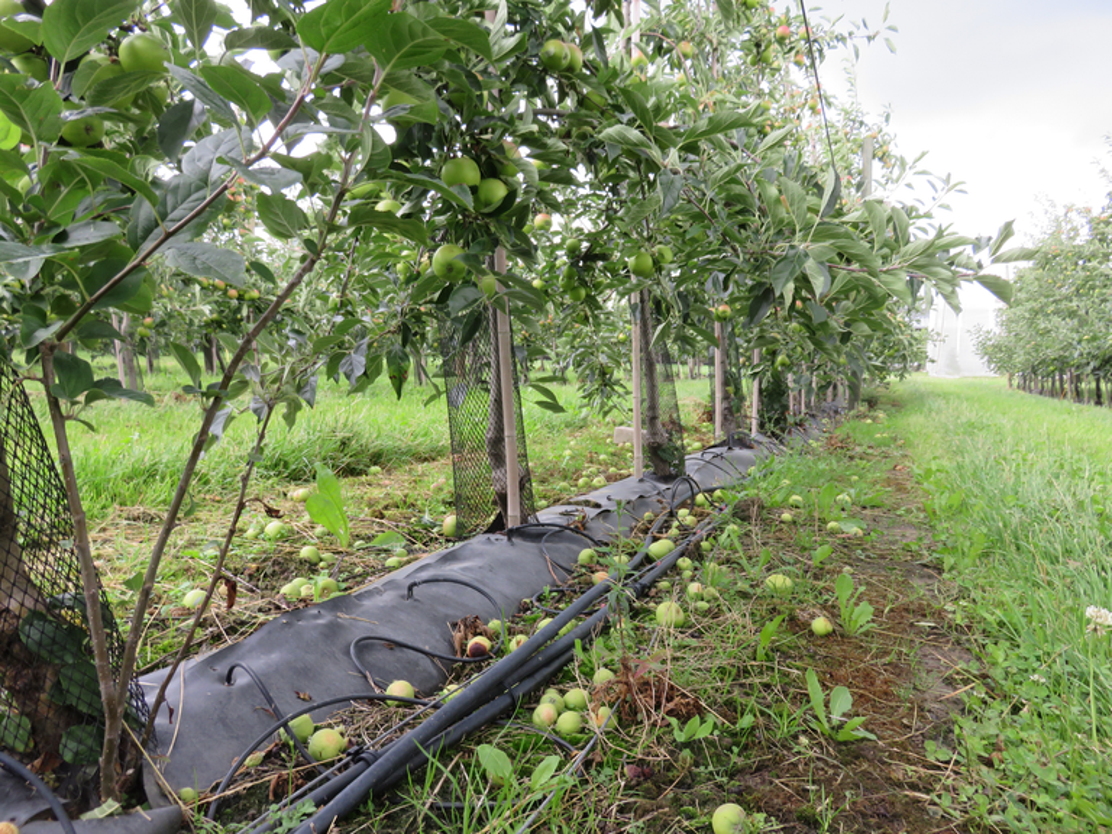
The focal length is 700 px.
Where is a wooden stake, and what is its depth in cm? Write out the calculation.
Position in the image: (507, 387)
Opposite edges: (490, 9), (516, 526)
Size in the image = sqrt((516 - 490)^2 + (526 - 9)^2) = 518 px
Real size ≈ 121.2 cm
Depth = focal length * real size / size in the image = 700 * 121.2 / 518 = 163.8 cm
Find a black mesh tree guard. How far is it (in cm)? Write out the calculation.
Position in the image: (481, 424)
Opposite edges: (472, 309), (493, 529)
Size in the image = sqrt((493 - 472)^2 + (529 - 309)^2) = 221 px
Real size ≈ 57.0 cm
Depth = focal length * real size / size in the image = 700 * 57.0 / 221 = 180.5 cm
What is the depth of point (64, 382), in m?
0.717
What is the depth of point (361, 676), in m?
1.145
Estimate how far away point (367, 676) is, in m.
1.132
